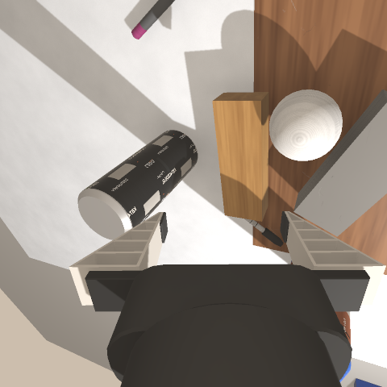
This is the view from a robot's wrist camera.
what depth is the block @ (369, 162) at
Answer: approx. 19.6 cm
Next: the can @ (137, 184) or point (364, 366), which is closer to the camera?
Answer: the can @ (137, 184)
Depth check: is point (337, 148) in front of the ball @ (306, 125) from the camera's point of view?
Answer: no
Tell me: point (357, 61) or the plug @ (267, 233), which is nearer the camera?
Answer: point (357, 61)
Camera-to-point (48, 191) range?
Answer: approx. 50.2 cm
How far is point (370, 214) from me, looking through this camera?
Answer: approx. 25.3 cm
